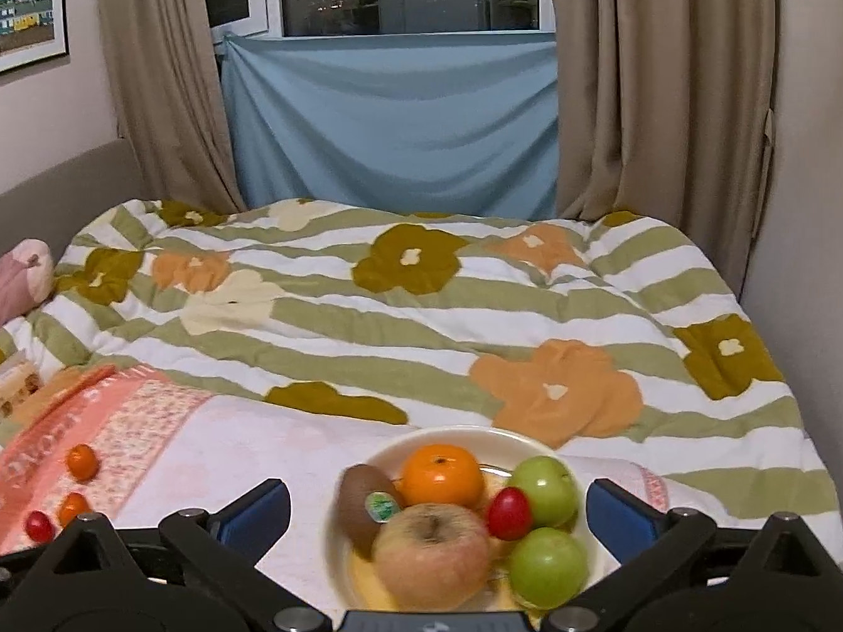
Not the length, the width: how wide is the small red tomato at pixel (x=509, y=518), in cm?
2.8cm

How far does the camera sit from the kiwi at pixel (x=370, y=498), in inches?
12.2in

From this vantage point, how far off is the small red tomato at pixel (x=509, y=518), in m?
0.283m

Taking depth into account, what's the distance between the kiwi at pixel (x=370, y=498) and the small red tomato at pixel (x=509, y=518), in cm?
9.5cm

